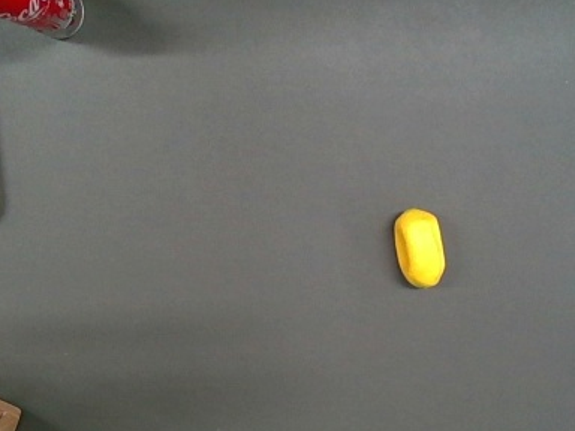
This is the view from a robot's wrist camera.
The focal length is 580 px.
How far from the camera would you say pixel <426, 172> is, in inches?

23.7 inches

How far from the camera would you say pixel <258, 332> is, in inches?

24.6 inches

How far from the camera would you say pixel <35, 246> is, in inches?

24.3 inches

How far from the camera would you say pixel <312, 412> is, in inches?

25.1 inches

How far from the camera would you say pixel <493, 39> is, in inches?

23.0 inches

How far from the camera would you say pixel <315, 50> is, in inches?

23.1 inches

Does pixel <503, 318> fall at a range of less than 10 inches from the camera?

nope

